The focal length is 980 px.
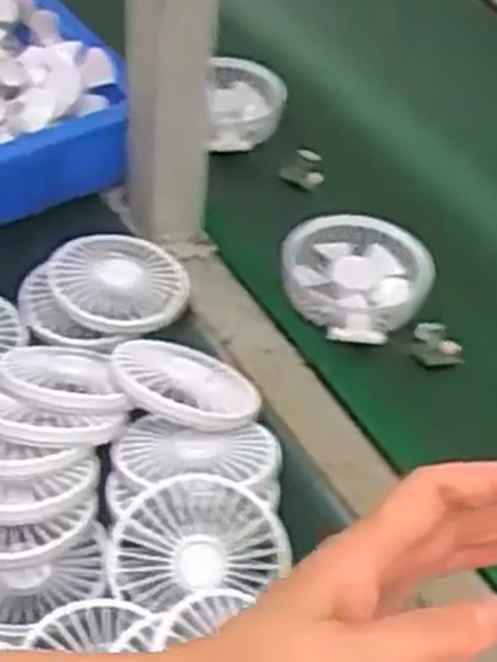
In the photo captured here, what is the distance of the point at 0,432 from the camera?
0.513m

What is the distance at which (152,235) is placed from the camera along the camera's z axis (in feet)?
2.263

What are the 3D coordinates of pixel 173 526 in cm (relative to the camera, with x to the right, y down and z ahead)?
(-3.8, 9.8, 48.9)

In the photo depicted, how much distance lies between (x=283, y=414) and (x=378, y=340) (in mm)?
80

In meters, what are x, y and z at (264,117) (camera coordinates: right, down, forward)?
(0.011, -0.163, 0.773)

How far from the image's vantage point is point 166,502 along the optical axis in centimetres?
49.5

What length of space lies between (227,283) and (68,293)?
0.365ft

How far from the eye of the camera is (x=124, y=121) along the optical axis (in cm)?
66.7

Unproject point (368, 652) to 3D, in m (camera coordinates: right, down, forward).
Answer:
(0.039, 0.105, 0.320)

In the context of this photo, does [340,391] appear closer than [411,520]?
No

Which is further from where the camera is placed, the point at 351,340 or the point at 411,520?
the point at 351,340

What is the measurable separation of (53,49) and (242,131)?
0.505 feet

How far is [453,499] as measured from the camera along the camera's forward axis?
0.366 m

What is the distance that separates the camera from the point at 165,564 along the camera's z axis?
1.561 feet

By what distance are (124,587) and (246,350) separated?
0.193 m

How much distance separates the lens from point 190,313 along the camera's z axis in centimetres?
63.9

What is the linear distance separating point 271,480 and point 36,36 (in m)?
0.414

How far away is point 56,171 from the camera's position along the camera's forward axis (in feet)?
2.161

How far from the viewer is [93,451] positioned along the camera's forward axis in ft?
1.718

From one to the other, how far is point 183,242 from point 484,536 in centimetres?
35.6
